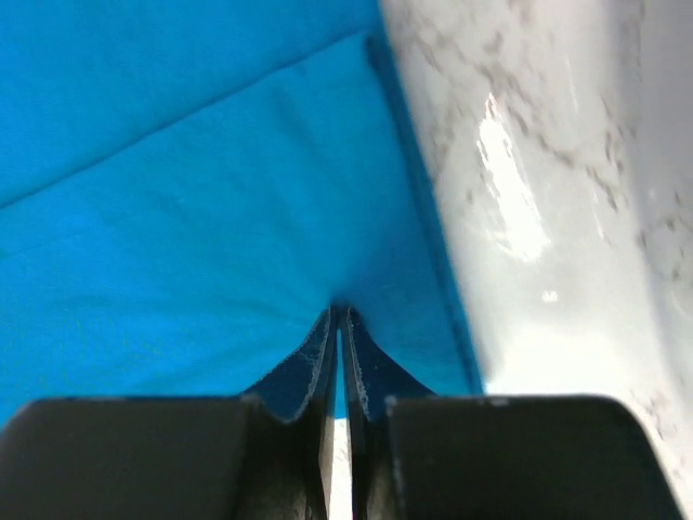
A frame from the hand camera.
### What's the depth to the spot at [454, 209]? Tell me briefly.
About 13.1 cm from the camera.

### Is the distance from the camera to the spot at [500, 150] smaller than the distance from the camera to the spot at [627, 429]?
no

### Now find how far the spot at [659, 50] is from the spot at [454, 209]. Tell me briefly.
~6.4 cm

### What's the distance to the spot at [449, 30] from the camera position? Tell me briefly.
It's roughly 11.2 cm from the lens.

### Range to the spot at [380, 195]? Tell me briefly.
Depth: 13.3 cm.

### Is the spot at [582, 484] nearer the camera than the spot at [659, 50] is?
yes

